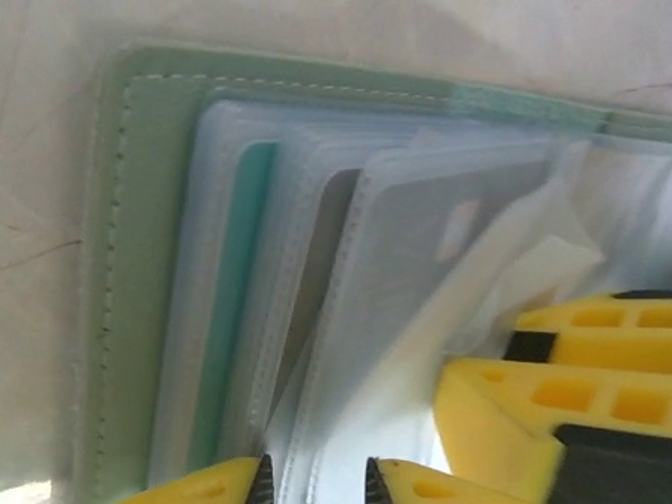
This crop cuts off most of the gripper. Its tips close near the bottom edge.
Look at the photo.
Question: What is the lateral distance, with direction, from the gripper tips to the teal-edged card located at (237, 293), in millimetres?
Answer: left by 11

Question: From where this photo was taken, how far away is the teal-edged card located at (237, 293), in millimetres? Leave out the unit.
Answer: 81

